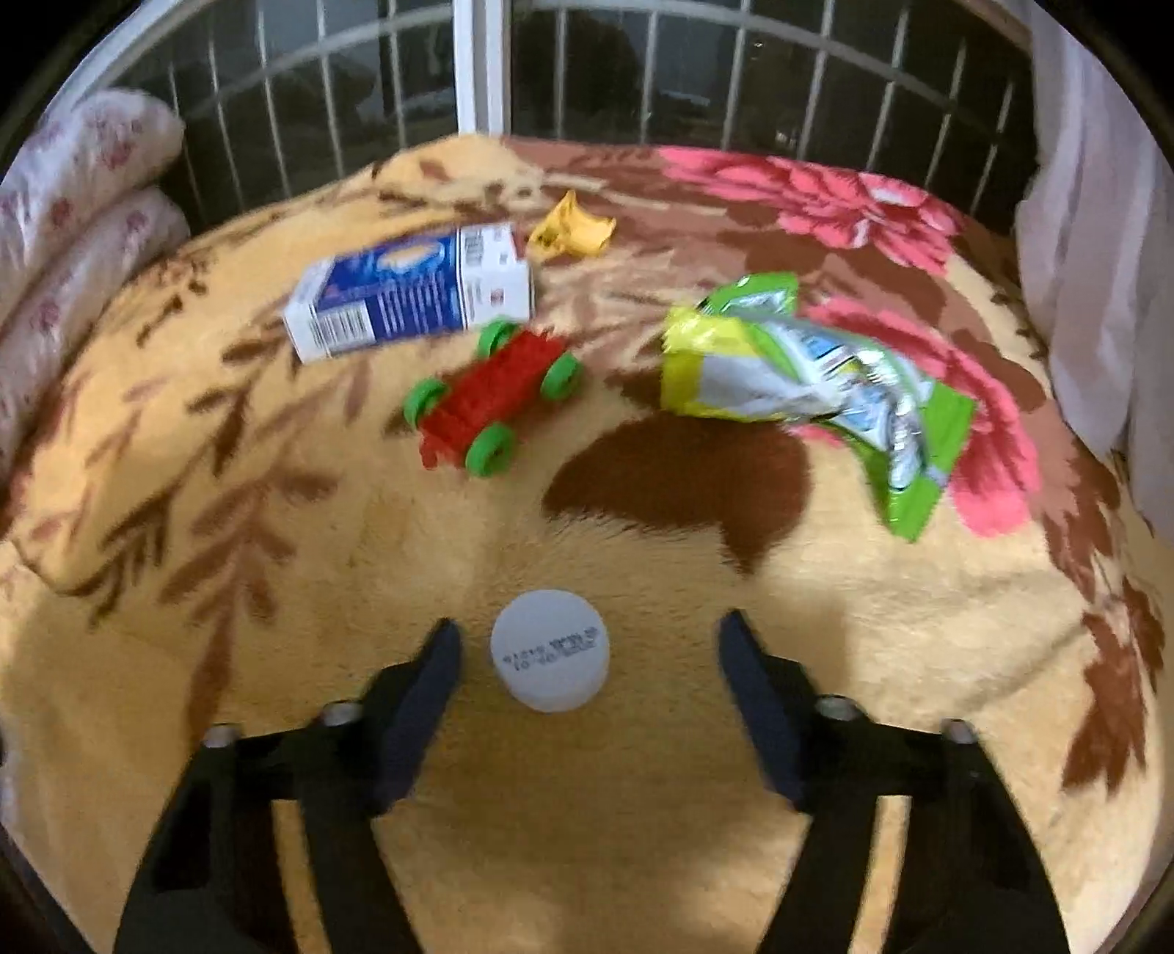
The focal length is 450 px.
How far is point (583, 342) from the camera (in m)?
0.19
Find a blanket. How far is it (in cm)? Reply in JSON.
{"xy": [293, 557], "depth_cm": 13.4}
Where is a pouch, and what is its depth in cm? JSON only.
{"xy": [806, 374], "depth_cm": 13.1}
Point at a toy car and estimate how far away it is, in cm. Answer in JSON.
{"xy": [492, 398], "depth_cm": 15.2}
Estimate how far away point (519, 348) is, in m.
0.16
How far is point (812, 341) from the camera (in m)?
0.13
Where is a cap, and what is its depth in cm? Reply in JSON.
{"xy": [549, 649], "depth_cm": 10.9}
